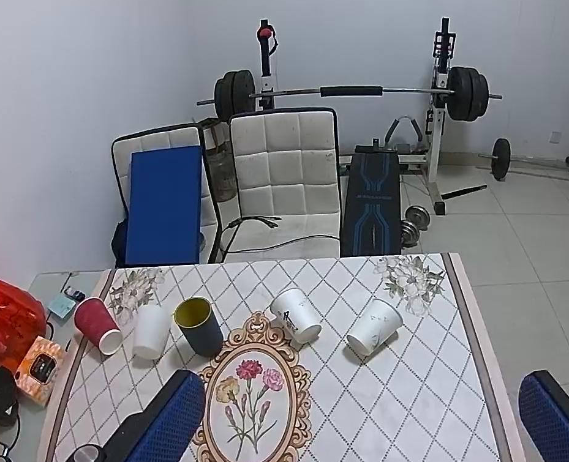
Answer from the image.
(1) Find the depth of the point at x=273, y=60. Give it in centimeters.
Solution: 227.6 cm.
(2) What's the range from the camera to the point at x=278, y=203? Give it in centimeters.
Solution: 155.7 cm.
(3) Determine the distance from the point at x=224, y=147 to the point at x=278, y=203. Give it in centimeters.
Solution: 104.5 cm.
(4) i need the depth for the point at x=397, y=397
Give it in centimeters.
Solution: 58.6 cm.
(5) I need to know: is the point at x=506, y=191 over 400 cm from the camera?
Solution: No.
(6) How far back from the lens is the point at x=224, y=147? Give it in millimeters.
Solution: 2429 mm.
